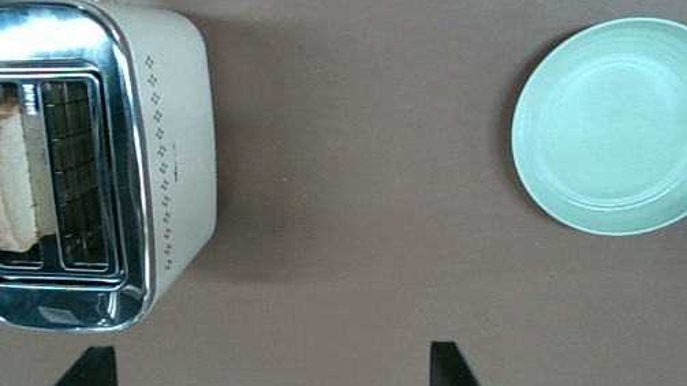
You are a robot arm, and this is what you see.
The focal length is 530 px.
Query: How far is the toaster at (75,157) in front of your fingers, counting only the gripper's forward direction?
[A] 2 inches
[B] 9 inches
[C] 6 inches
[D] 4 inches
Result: B
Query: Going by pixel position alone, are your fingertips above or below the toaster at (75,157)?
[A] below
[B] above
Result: A
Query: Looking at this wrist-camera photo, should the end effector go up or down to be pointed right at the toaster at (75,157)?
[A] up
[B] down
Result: A
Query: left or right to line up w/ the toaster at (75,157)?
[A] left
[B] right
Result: A
